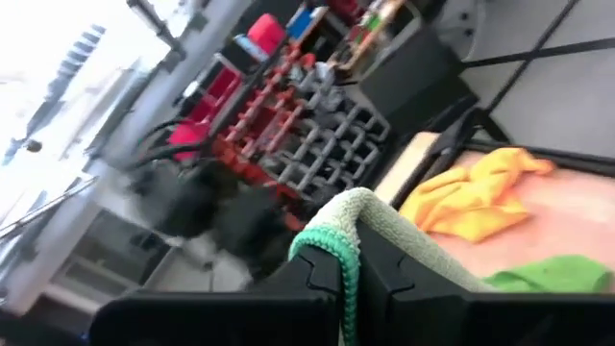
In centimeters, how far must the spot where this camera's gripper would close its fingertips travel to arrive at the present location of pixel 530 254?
44.1

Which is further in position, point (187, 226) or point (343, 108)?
point (343, 108)

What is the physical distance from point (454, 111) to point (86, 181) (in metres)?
4.947

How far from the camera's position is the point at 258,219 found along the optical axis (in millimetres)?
290

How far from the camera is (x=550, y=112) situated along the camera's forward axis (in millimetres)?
1554

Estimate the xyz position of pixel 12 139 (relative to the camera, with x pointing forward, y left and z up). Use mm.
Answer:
(3152, 3028, 363)

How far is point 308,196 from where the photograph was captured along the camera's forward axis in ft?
7.622

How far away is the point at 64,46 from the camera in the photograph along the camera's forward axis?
311.7 cm

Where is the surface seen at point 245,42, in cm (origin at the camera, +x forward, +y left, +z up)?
(210.2, 42.6, 90.0)

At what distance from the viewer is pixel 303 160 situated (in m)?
2.289

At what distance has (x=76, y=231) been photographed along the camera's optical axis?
4561 millimetres

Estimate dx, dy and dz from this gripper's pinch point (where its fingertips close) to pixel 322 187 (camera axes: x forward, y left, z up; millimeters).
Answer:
(2204, -95, -75)

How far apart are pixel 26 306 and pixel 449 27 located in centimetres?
638.5

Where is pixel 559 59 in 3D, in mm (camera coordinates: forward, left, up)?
(1707, -1398, 646)

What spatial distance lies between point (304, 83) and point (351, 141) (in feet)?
1.826

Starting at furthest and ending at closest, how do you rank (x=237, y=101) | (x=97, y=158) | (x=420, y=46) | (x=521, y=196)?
(x=97, y=158)
(x=237, y=101)
(x=420, y=46)
(x=521, y=196)

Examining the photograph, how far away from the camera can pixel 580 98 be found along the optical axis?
57.67 inches

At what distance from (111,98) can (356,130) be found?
10.989 ft

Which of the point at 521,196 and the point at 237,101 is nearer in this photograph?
the point at 521,196

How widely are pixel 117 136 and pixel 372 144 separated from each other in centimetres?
387.0

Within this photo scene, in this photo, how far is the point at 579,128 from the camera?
4.530ft

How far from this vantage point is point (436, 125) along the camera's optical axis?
2.099 m

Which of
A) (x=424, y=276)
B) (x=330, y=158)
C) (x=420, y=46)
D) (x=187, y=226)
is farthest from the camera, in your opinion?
(x=330, y=158)

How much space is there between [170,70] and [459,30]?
362.8 centimetres

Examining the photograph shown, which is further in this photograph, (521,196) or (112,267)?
(112,267)

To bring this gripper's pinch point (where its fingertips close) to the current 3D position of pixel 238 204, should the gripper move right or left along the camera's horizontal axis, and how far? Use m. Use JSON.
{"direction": "left", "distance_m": 0.074}

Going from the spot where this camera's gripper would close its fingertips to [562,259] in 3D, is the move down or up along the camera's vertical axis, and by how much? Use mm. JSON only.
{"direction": "down", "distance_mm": 86}
